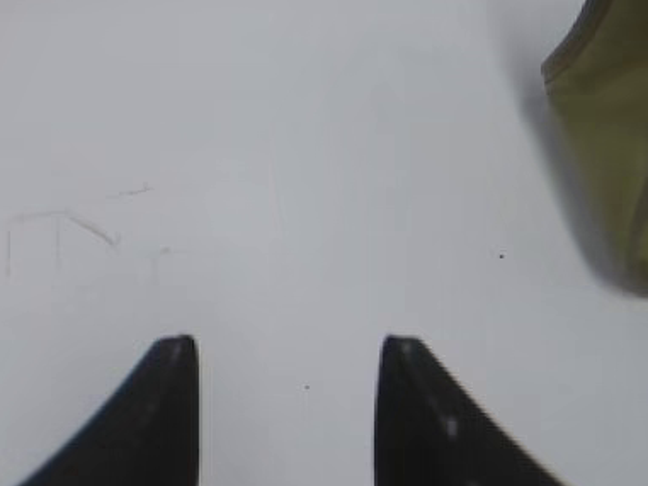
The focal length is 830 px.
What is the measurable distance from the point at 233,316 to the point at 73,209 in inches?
4.51

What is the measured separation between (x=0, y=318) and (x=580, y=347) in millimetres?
279

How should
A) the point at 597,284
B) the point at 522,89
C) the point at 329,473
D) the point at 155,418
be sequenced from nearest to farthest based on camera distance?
the point at 155,418 → the point at 329,473 → the point at 597,284 → the point at 522,89

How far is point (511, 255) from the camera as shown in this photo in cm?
43.8

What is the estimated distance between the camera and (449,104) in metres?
0.506

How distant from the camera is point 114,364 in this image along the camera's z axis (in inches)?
15.57

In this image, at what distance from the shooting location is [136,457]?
85 mm

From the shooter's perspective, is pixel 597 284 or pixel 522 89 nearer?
pixel 597 284

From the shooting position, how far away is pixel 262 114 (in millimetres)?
499

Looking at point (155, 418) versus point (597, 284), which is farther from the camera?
point (597, 284)

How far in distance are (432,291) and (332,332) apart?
0.055 metres

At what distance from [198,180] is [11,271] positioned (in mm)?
111

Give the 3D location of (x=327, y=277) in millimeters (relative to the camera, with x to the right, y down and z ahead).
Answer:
(2, 18, 427)

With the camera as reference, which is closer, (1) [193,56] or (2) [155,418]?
(2) [155,418]

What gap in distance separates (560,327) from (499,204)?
7.8 centimetres

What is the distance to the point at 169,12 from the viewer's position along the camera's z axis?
1.835 feet

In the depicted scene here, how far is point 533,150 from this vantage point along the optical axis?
0.484 meters

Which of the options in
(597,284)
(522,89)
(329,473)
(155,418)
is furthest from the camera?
(522,89)

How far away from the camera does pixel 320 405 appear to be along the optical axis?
38.5cm

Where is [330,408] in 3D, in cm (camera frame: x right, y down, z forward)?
(0.3, 7.4, 38.5)

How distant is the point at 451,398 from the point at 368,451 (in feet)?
0.920

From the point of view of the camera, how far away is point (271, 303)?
0.417 m

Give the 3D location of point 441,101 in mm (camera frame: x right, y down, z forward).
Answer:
(71, -86, 508)
